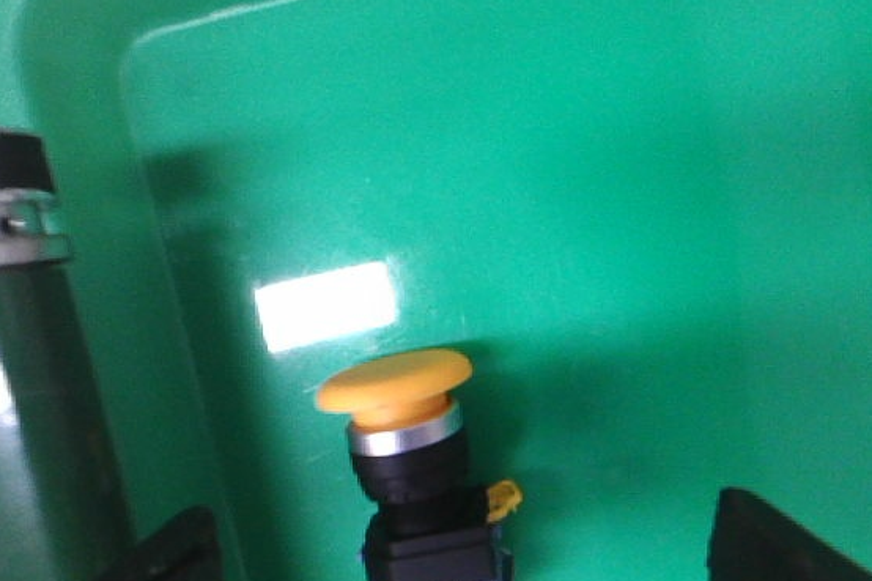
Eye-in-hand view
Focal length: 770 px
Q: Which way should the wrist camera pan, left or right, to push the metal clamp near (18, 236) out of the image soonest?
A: right
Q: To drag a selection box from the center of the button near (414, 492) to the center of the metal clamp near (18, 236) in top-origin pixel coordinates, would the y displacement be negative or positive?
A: negative
